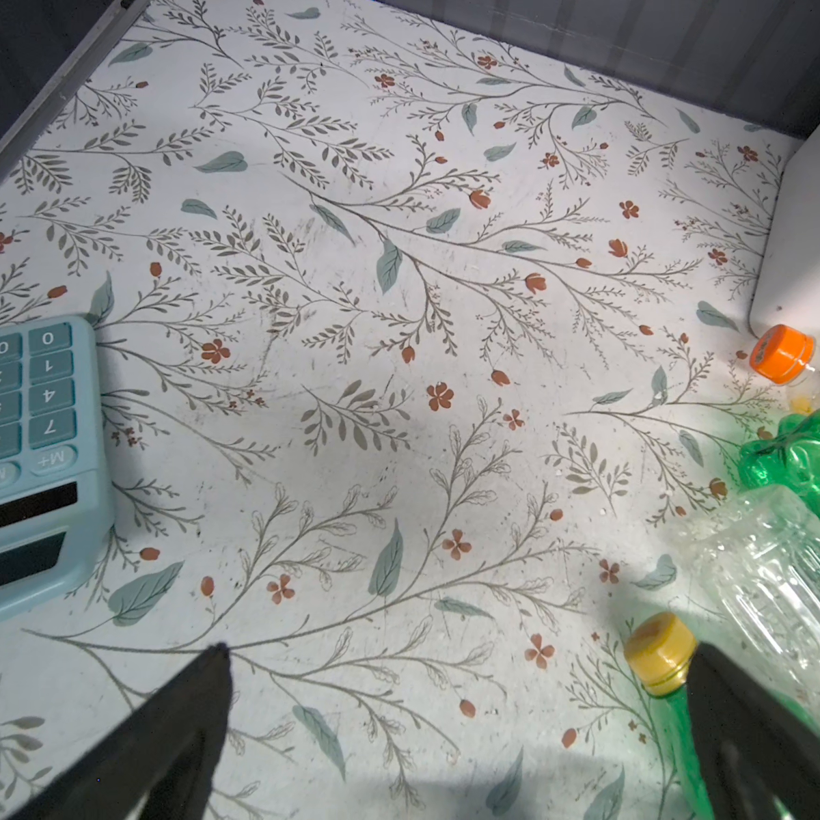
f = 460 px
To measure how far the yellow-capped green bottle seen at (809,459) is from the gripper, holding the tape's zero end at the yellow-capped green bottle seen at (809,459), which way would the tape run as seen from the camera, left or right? left
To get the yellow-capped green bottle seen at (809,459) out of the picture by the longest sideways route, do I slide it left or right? left
